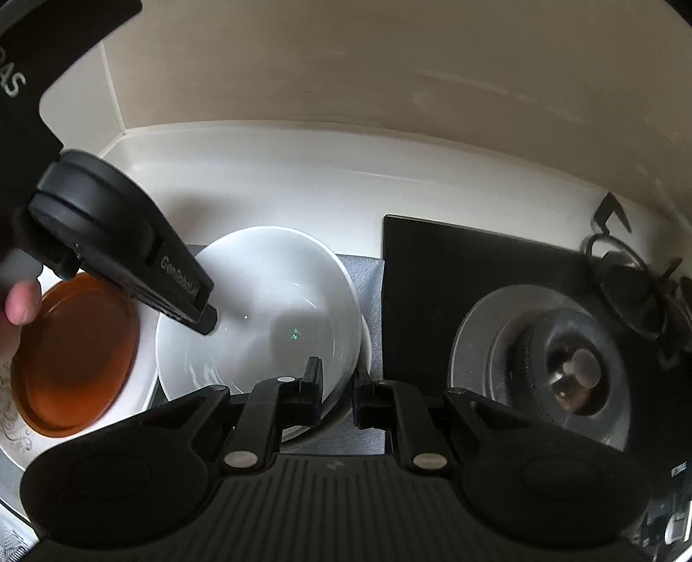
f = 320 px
1. From this vantage point, how far off is the spot at pixel x=596, y=194? Give it in metres. Format: JSON
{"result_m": 0.312}
2. What depth does the camera see the steel burner near x=562, y=367 at? Give it in metres. Format: JSON
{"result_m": 0.179}
3. what is distance of the white bowl near x=268, y=302 to the camera
Give it in metres. Format: JSON
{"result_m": 0.180}
4. Quick one: the spot at pixel x=566, y=247 or the amber plate near x=73, y=359, which is farther out from the camera? Format: JSON
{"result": "spot at pixel x=566, y=247"}
5. Give the depth of the spot at pixel x=473, y=217 relative to the camera. Give it in metres. Format: JSON
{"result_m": 0.318}
6. If I'm looking through this camera, how far away is the spot at pixel x=494, y=537? Give it in metres. Format: JSON
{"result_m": 0.034}
